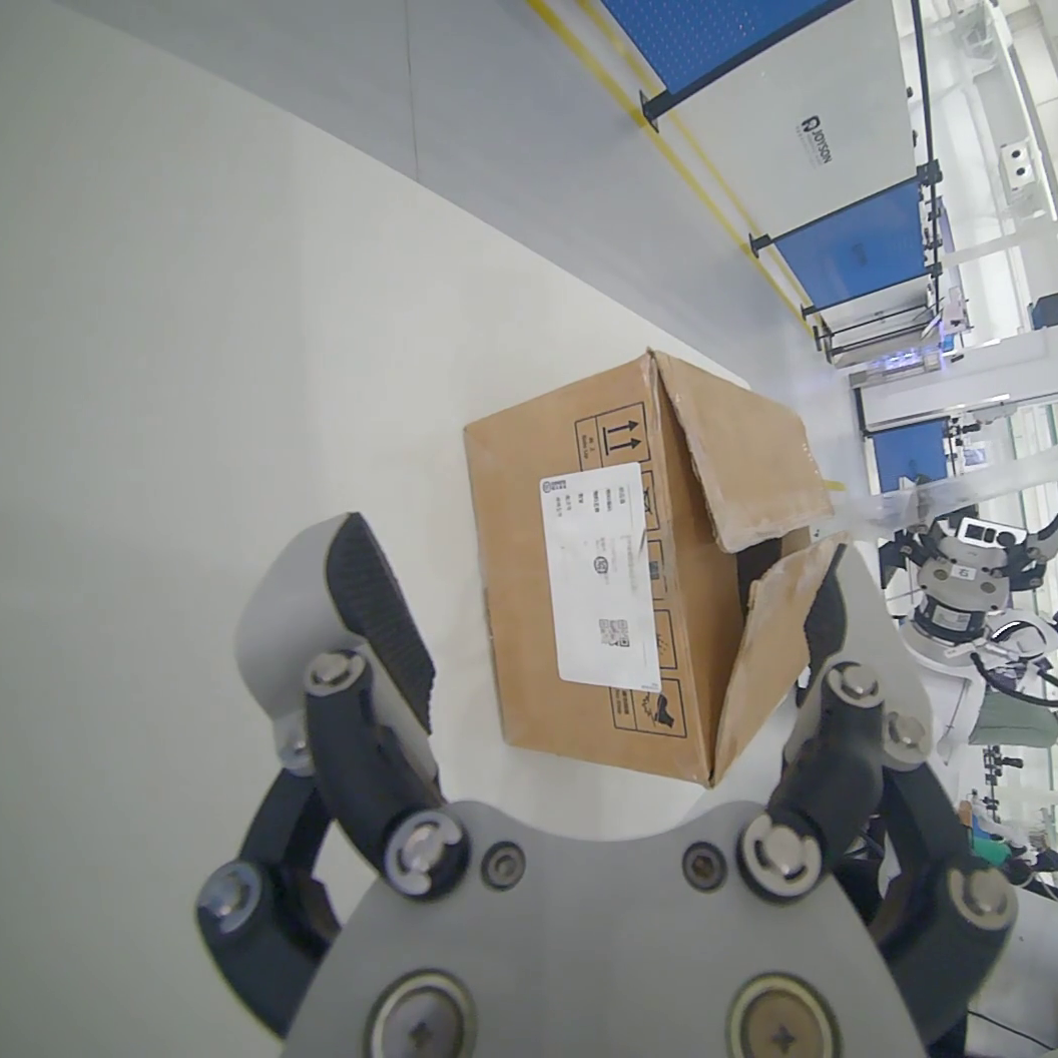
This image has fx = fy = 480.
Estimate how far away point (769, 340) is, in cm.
315.5
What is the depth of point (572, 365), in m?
0.47
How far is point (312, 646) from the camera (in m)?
0.08
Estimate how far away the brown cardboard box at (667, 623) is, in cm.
26.9
